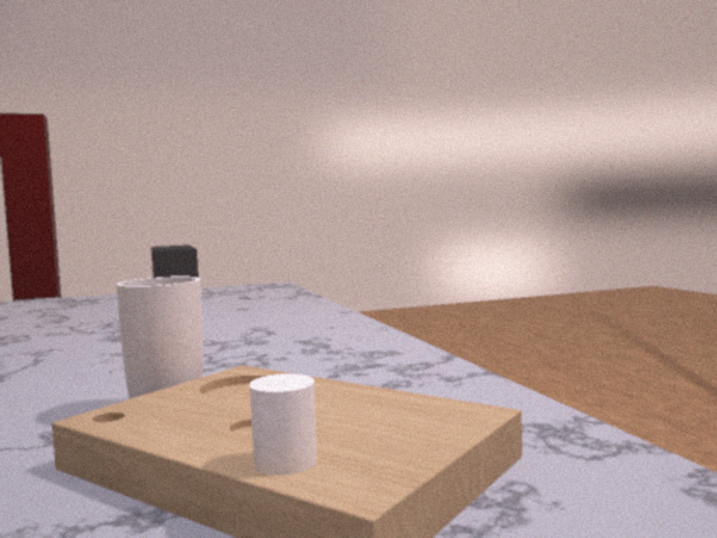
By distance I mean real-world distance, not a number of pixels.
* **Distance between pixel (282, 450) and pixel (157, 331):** 18.1 cm
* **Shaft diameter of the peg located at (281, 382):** 2.7 cm
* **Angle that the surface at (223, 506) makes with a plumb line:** 0 deg
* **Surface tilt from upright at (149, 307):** 0 deg
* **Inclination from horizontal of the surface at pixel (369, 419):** 0 deg
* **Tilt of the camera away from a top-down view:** 84 deg
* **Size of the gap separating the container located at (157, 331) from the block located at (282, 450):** 0.7 cm
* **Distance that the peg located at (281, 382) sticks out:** 3.5 cm
